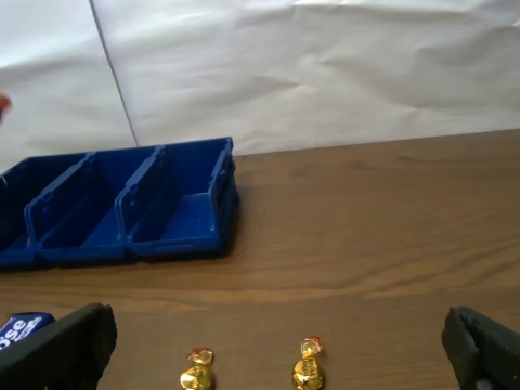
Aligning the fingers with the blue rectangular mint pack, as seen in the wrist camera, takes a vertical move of 17 centimetres down.
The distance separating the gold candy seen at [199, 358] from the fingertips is 21 centimetres.
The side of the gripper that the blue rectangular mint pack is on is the left.
